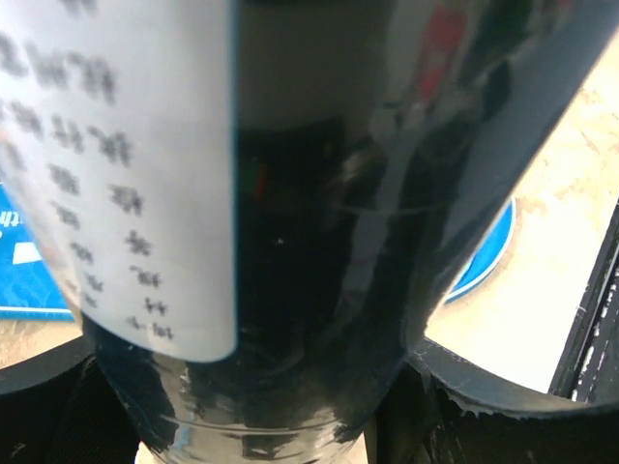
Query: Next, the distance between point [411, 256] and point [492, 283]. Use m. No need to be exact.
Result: 0.36 metres
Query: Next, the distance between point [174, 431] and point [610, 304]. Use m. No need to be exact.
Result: 0.40 metres
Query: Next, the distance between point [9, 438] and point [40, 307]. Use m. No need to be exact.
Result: 0.36 metres
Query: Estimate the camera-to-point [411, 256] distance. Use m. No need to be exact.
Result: 0.06 metres
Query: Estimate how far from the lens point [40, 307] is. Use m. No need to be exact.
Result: 0.36 metres
